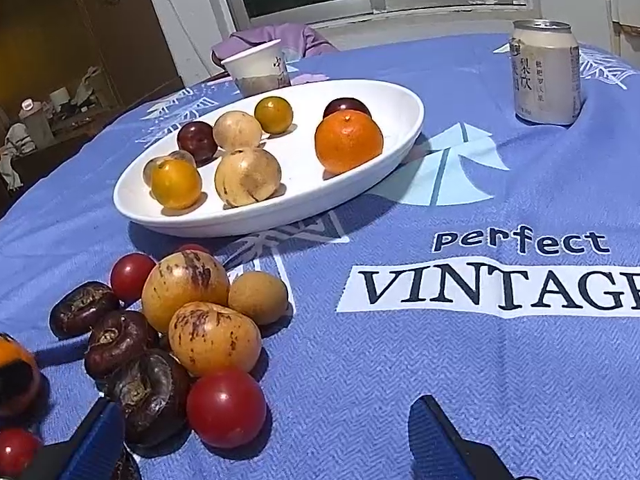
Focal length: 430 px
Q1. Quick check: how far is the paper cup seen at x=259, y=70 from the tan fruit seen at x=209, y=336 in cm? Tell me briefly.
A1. Best guess: 36.5 cm.

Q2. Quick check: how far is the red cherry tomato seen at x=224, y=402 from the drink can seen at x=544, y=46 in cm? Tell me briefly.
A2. Best guess: 34.6 cm.

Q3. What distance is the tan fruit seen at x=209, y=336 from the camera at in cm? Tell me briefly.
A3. Estimated at 16.7 cm.

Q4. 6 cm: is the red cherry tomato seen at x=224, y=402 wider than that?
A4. No.

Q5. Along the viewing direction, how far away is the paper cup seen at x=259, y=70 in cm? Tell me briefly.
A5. That's 42.4 cm.

